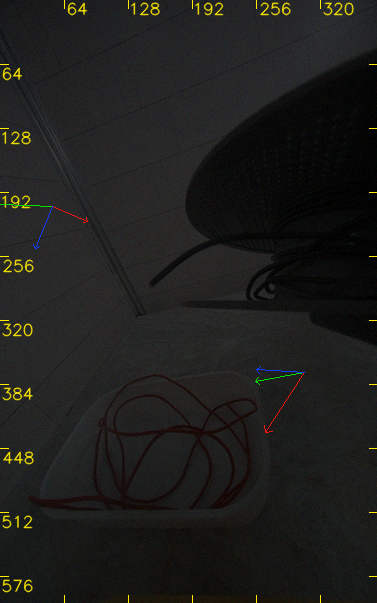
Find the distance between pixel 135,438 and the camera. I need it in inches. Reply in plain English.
12.7 inches or so.
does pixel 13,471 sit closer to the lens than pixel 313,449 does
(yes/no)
no
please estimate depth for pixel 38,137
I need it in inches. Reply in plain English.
It's 22.3 inches away.
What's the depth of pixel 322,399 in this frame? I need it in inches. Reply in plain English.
The depth is 11.8 inches.
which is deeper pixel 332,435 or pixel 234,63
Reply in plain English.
Pixel 234,63 is deeper.
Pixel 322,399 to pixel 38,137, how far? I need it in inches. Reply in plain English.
34.1 inches
